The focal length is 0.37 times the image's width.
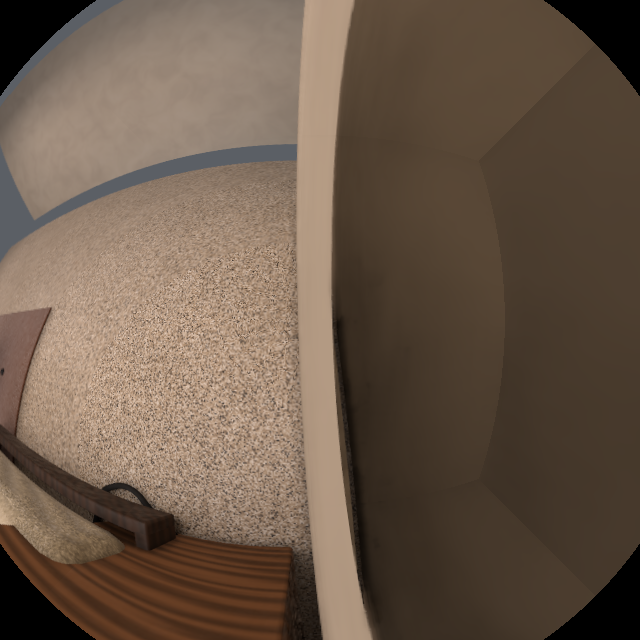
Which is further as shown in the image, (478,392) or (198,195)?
(198,195)

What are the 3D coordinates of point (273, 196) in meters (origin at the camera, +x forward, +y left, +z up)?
(1.501, 0.332, 0.882)

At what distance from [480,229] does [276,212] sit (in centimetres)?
142.5

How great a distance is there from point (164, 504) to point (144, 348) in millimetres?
637

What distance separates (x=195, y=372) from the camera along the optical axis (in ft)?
2.58

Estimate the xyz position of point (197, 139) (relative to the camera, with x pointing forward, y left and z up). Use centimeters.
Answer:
(206.5, 154.5, 227.7)

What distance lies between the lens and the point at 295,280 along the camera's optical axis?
41.79 inches

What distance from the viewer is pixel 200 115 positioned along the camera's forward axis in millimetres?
1801

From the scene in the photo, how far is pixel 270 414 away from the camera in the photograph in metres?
0.73

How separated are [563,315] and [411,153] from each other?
27.4 cm

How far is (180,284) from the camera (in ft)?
3.32

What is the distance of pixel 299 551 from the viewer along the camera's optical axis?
0.48 metres

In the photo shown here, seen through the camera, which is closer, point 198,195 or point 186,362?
point 186,362

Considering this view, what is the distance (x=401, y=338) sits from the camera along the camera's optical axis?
33.7 cm

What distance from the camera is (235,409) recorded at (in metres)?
0.73

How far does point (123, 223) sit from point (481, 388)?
2.28 m

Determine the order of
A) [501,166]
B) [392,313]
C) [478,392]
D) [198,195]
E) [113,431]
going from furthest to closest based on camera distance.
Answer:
[198,195] > [113,431] > [392,313] > [478,392] > [501,166]

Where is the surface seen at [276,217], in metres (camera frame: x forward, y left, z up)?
(1.344, 0.269, 0.634)

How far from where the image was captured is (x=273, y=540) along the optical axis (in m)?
0.49

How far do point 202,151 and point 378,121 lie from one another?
3.08 meters

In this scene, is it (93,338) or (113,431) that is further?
(93,338)

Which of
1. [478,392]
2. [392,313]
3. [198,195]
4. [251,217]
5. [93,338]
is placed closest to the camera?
[478,392]

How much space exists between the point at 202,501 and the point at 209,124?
3420 mm
